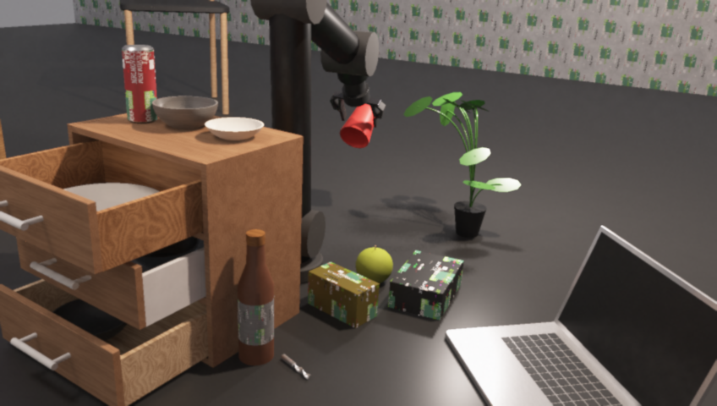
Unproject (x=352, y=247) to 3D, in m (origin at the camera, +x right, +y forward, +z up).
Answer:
(-0.015, 1.522, -0.108)

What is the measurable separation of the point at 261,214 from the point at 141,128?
0.268m

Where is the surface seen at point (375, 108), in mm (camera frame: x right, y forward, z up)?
(45, 1614, 244)

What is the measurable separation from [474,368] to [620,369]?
23.8 centimetres

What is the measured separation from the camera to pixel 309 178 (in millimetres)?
1290

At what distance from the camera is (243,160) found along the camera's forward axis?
0.985m

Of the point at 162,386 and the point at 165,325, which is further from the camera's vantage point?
the point at 165,325

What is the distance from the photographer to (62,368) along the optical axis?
3.197ft

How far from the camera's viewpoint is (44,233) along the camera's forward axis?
0.867m

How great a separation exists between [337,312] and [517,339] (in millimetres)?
340

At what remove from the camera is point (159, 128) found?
110.3 centimetres

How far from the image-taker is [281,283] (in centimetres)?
115.1

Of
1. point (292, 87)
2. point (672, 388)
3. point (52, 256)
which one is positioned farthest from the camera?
point (292, 87)

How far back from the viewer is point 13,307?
101.5 centimetres

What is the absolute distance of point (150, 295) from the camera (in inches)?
36.01

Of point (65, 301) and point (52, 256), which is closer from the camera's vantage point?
point (52, 256)

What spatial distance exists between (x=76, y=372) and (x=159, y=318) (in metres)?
0.157
